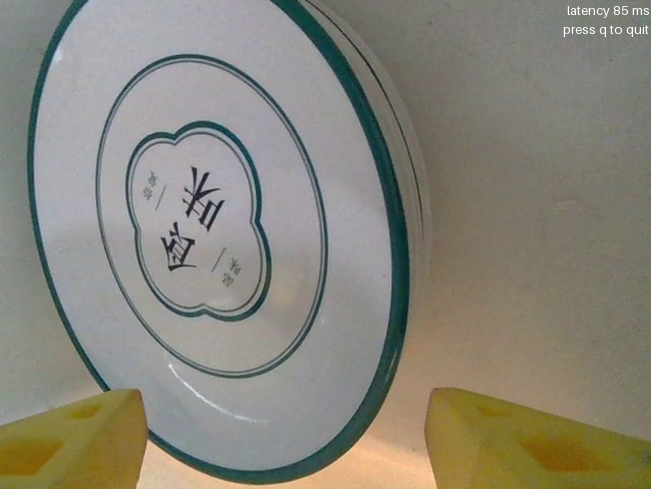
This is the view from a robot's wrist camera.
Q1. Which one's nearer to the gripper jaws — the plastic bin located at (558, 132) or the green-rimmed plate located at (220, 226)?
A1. the green-rimmed plate

